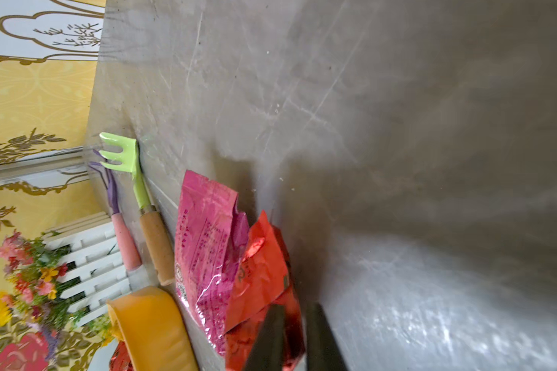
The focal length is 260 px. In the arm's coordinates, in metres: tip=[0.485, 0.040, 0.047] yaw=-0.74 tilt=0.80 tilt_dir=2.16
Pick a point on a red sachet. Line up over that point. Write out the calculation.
Red sachet: at (260, 269)
Going straight down, the gripper lands at: (350, 266)
Error right in the picture ≈ -0.024 m
Error up in the picture ≈ 0.004 m
Picture right, in the arm's axes = (cos(yaw), sin(yaw)) = (cos(-0.74), sin(-0.74)) = (0.738, -0.674)
Picture up, in the arm's axes = (-sin(yaw), cos(yaw)) = (0.674, 0.738)
Move = error right * picture right + error up * picture up = -0.024 * (0.738, -0.674) + 0.004 * (0.674, 0.738) = (-0.015, 0.019) m
New position = tip + move = (0.485, 0.040) + (-0.015, 0.019) = (0.470, 0.059) m
Length of the move = sqrt((-0.015)^2 + 0.019^2) = 0.024 m
Lined up before moving (within 0.02 m)? 0.024 >= 0.02, so no
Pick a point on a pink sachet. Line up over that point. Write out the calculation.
Pink sachet: at (206, 241)
Going straight down, the gripper lands at: (350, 266)
Error right in the picture ≈ -0.083 m
Error up in the picture ≈ -0.009 m (measured in the arm's xy plane; from this camera angle, the point appears above the landing spot)
Picture right, in the arm's axes = (cos(yaw), sin(yaw)) = (cos(-0.74), sin(-0.74)) = (0.738, -0.674)
Picture up, in the arm's axes = (-sin(yaw), cos(yaw)) = (0.674, 0.738)
Move = error right * picture right + error up * picture up = -0.083 * (0.738, -0.674) + (-0.009) * (0.674, 0.738) = (-0.067, 0.049) m
New position = tip + move = (0.485, 0.040) + (-0.067, 0.049) = (0.418, 0.089) m
Length of the move = sqrt((-0.067)^2 + 0.049^2) = 0.083 m
Lined up before moving (within 0.02 m)? 0.083 >= 0.02, so no
